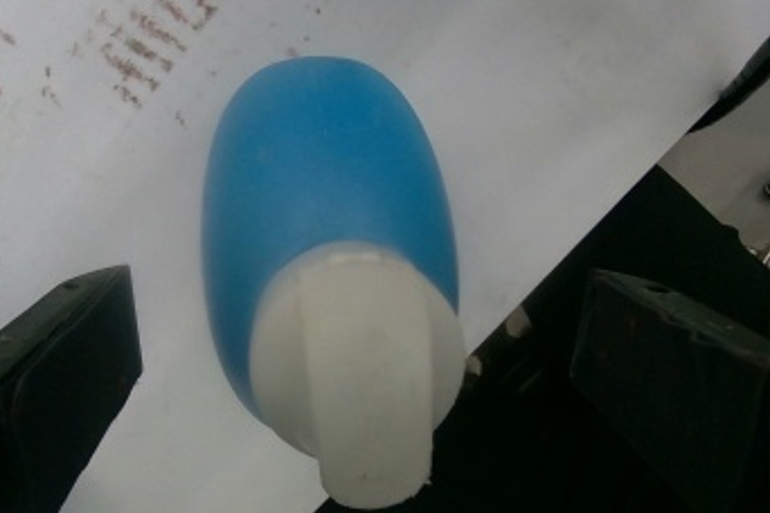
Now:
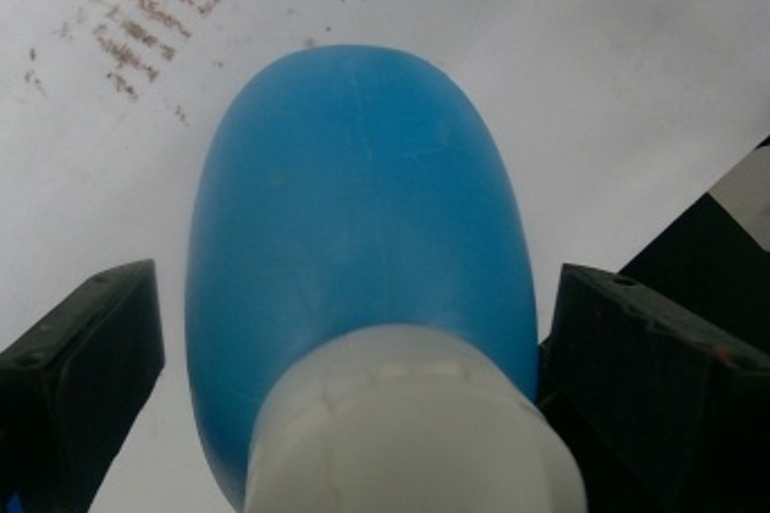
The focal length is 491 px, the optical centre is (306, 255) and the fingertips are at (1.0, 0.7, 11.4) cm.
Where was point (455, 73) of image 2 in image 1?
[420, 72]
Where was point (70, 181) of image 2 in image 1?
[85, 182]
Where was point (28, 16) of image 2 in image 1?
[43, 39]
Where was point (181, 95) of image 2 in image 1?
[180, 102]
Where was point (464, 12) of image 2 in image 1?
[425, 18]
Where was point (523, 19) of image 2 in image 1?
[475, 22]
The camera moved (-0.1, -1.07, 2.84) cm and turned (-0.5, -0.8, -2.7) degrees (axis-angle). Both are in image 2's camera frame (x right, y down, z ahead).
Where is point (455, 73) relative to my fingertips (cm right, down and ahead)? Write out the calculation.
Same point in image 1: (420, 72)
Lens distortion: small
Corrected for the turn = (420, 72) rotated by (0.5, 0.8, 2.7) degrees = (436, 72)
Disparity in x = 436 - 455 = -19 px
Pixels from centre = 436 - 306 = 130 px
Depth = (focal length × move right - pixels from centre × move ahead) / disparity = (491 × (-0.1) - 130 × 2.84) / (-19) = (-49.1 - 369.2) / (-19) = -418.3 / (-19) = 22.0 cm
Right of the camera = (x - centre x) × depth / focal length = (455 - 306) × 22.0 / 491 = 6.7 cm
Down from the camera = (y - centre y) × depth / focal length = (73 - 255) × 22.0 / 491 = -8.2 cm
From the fingertips = (right, down, depth) - fingertips = (6.7, -8.2, 22.0) - (1.0, 0.7, 11.4) = (5.7, -8.9, 10.6) cm
Between the fingers? no
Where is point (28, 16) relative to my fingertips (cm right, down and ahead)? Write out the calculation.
Same point in image 1: (43, 39)
Lens distortion: small
Corrected for the turn = (43, 39) rotated by (0.5, 0.8, 2.7) degrees = (61, 23)
Disparity in x = 61 - 28 = 33 px
Pixels from centre = 61 - 306 = -245 px
Depth = (focal length × move right - pixels from centre × move ahead) / disparity = (491 × (-0.1) - (-245) × 2.84) / 33 = (-49.1 - (-695.8)) / 33 = 646.7 / 33 = 19.6 cm
Right of the camera ≈ -11.3 cm
Down from the camera ≈ -9.7 cm
From the fingertips = (right, down, depth) - fingertips = (-11.3, -9.7, 19.6) - (1.0, 0.7, 11.4) = (-12.3, -10.4, 8.2) cm
Between the fingers? no
